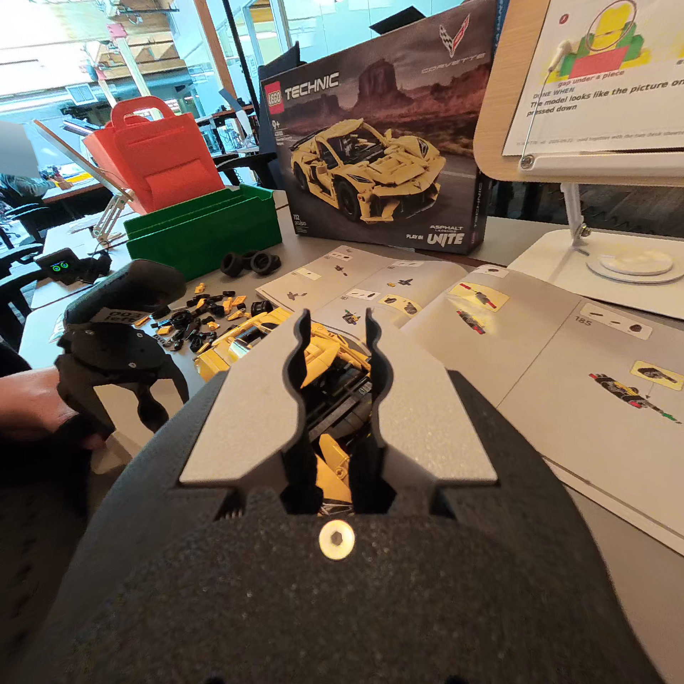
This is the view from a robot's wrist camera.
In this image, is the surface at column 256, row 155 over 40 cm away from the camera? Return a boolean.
True
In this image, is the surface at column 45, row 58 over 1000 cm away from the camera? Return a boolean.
False
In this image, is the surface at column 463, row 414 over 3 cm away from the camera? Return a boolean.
True
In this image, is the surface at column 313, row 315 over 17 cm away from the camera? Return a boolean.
True
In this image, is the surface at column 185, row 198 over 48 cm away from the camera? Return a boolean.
True
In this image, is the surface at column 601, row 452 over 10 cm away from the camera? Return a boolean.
True
